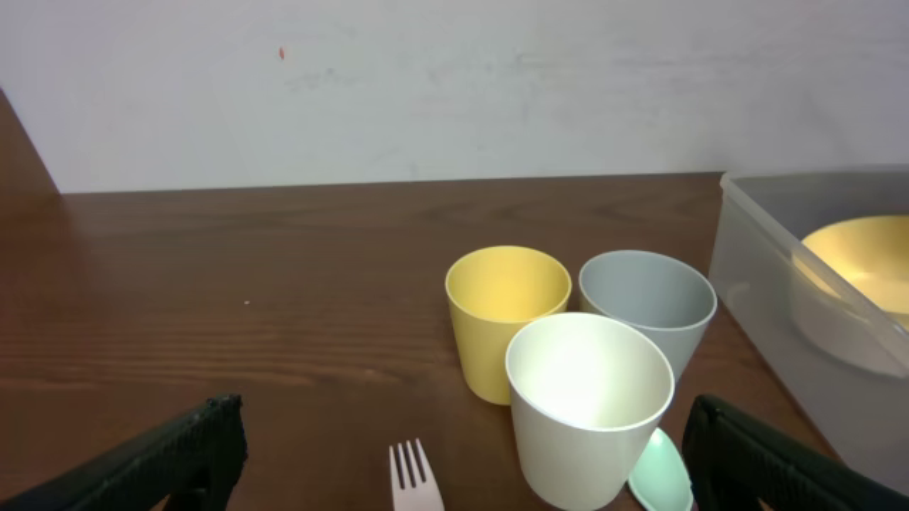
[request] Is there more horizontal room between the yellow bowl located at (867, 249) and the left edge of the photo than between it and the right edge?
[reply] yes
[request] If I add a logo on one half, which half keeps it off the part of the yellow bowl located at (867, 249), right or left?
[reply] left
